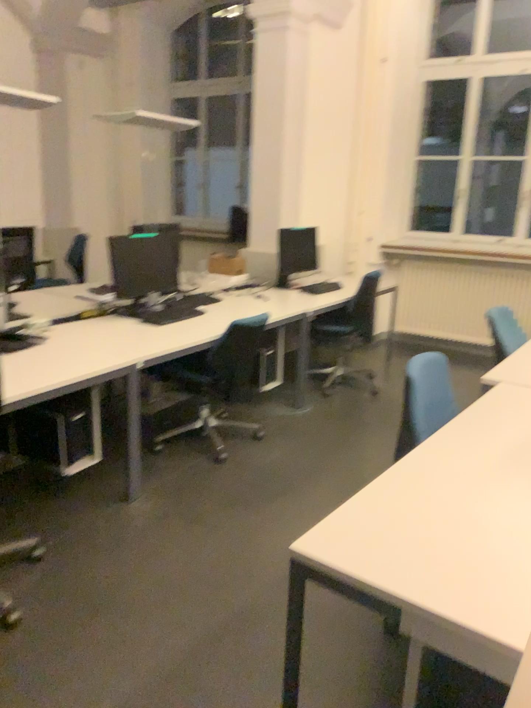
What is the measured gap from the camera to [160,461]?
10.8 ft

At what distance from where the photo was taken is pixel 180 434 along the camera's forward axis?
3578 mm

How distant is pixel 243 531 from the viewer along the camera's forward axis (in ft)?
8.79

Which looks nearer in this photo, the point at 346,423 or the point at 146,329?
the point at 146,329

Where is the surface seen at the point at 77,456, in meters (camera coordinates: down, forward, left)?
(0.55, 2.95, 0.93)

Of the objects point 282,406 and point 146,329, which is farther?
point 282,406

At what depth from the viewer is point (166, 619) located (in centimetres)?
212

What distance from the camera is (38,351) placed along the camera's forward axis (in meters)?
2.81

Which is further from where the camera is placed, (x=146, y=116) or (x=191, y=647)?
(x=146, y=116)

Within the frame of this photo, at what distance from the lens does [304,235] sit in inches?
195

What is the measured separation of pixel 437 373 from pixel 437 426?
0.19 m

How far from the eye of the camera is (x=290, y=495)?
3.02 meters

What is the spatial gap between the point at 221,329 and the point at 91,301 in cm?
124

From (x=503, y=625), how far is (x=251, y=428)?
2776 millimetres

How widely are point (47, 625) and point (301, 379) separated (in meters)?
2.94

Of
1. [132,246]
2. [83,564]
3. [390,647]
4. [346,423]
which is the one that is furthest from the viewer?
[346,423]

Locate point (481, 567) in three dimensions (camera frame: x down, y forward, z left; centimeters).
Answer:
(47, 126, -46)

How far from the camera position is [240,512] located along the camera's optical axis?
9.33 feet

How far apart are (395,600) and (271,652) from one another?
0.99 meters

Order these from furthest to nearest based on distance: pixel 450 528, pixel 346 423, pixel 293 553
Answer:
pixel 346 423 → pixel 450 528 → pixel 293 553

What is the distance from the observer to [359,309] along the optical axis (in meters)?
4.47

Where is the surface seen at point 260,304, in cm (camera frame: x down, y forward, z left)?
(-29, 401, 3)

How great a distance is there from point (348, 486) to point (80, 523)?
53.7 inches
